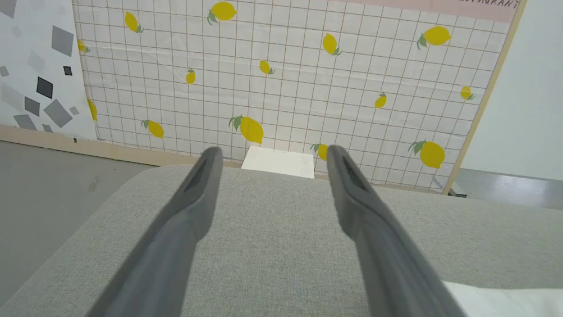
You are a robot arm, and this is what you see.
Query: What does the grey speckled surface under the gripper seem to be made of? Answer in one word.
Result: Fabric
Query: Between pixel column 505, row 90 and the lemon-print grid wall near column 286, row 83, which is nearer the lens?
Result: lemon-print grid wall near column 286, row 83
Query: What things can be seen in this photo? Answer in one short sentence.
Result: Two dark gripper fingers, a grey surface, a patterned backdrop, a strip with lettering, and some white items are in view.
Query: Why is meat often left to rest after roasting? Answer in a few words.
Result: So it keeps more juice
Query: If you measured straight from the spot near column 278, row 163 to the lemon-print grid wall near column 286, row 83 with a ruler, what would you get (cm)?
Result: 24.9
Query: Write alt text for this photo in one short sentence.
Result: A gripper's two fingers point across a grey surface toward a white grid backdrop printed with yellow lemons.
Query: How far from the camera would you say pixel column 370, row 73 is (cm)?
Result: 80.8
